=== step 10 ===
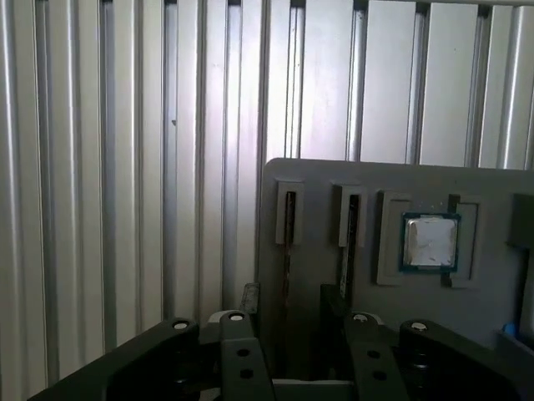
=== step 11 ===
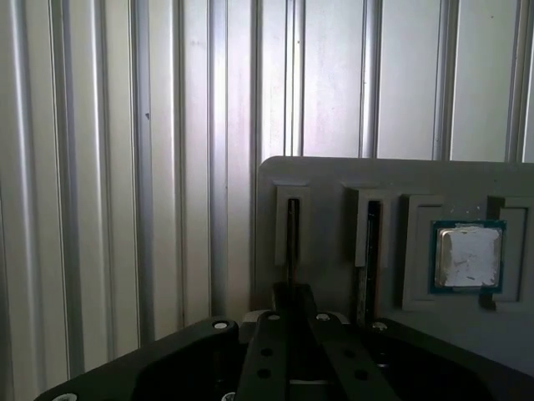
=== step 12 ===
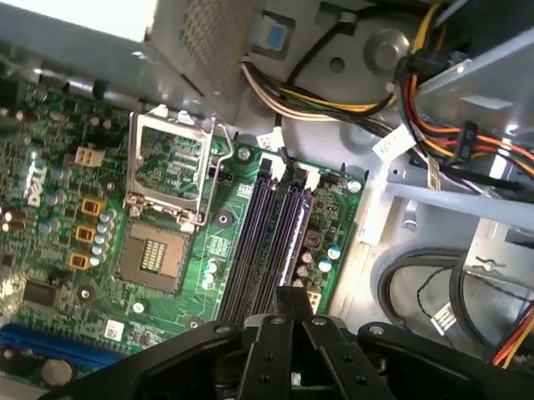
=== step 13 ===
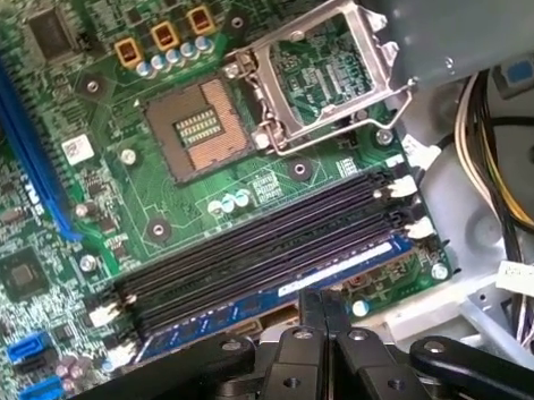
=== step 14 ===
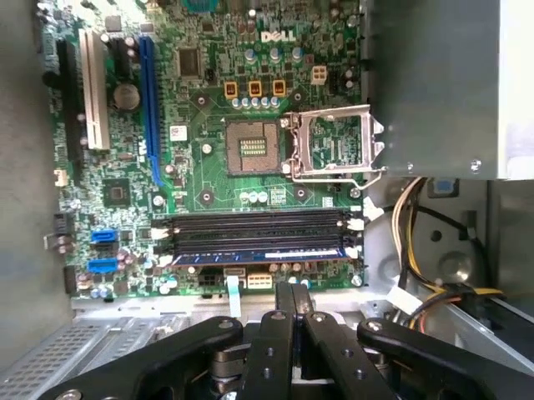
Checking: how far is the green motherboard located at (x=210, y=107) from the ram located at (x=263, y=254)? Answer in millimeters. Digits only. 121
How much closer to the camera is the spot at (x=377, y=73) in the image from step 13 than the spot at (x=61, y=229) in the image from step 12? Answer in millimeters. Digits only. 34
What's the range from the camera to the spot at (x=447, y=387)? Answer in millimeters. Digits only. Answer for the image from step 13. 103
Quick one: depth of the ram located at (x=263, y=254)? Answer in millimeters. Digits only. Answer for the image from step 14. 252
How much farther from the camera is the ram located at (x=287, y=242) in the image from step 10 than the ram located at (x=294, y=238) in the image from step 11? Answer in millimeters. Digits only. 54
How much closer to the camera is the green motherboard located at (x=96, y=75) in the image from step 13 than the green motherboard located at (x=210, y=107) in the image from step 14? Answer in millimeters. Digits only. 43
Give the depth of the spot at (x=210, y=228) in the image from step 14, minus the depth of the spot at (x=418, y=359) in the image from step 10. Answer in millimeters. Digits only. 153
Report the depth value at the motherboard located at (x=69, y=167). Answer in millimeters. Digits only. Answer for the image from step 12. 212
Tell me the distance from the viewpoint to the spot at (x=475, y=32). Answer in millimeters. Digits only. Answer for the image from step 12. 129
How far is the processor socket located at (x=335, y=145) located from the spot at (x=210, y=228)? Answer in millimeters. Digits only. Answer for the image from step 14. 118
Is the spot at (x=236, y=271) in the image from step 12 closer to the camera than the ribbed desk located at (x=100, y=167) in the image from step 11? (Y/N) N
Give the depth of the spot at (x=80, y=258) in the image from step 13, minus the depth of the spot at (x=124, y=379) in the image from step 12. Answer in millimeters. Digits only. 143
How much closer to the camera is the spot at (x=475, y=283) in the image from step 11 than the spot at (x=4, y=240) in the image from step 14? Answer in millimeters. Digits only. 50
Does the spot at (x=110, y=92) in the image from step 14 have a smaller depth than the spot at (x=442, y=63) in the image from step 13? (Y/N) N
